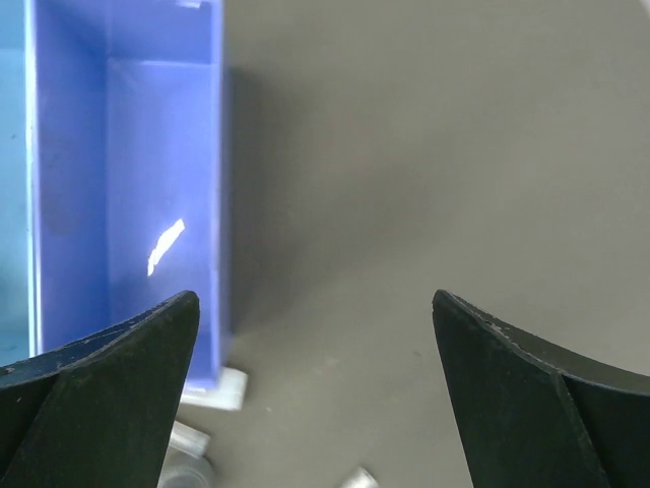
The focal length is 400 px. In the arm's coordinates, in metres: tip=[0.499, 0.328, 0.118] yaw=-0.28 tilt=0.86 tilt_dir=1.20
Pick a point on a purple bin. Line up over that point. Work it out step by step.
Purple bin: pixel (121, 183)
Where the gripper would land: (300, 277)
Gap right in the image ~ -0.104 m
Gap up in the image ~ 0.055 m
Image right, in the arm's axes = (cos(yaw), sin(yaw)) = (cos(-0.28), sin(-0.28)) = (0.961, -0.276)
Image up, in the arm's axes = (-sin(yaw), cos(yaw)) = (0.276, 0.961)
Move = gap right * image right + gap up * image up = -0.104 * (0.961, -0.276) + 0.055 * (0.276, 0.961) = (-0.085, 0.082) m
Goal = tip + move = (0.499, 0.328) + (-0.085, 0.082) = (0.414, 0.410) m
Length of the move = sqrt((-0.085)**2 + 0.082**2) = 0.118 m
Lined up to begin with (within 0.02 m)? 0.118 >= 0.02, so no
